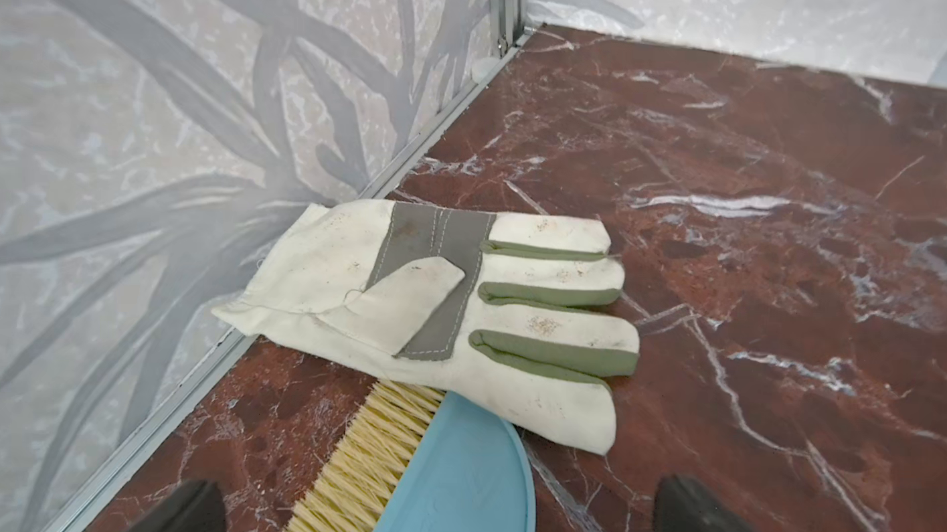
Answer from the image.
depth at the work glove at pixel [428, 296]: 0.28 m
